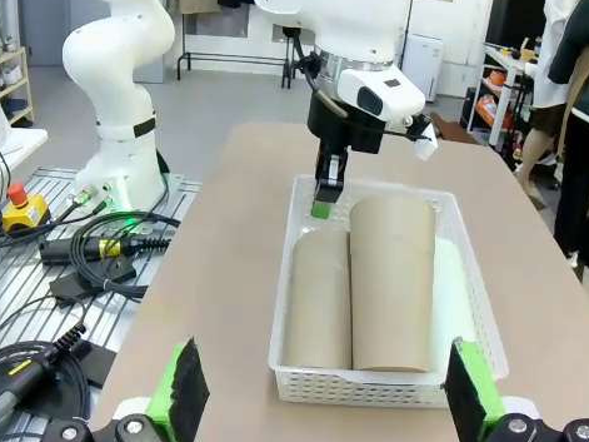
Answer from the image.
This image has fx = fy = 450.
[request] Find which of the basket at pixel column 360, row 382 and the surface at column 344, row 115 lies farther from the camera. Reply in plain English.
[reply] Comparing how far the basket at pixel column 360, row 382 and the surface at column 344, row 115 are from the camera, the farther is the surface at column 344, row 115.
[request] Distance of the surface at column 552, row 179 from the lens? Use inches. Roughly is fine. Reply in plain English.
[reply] Along the camera's viewing axis, the surface at column 552, row 179 is 106 inches out.
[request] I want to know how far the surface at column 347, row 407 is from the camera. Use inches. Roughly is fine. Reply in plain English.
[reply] The camera is separated from the surface at column 347, row 407 by 16 inches.
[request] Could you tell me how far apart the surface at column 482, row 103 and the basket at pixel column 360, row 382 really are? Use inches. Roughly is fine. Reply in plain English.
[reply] The basket at pixel column 360, row 382 lies at a distance from the surface at column 482, row 103 of about 122 inches.
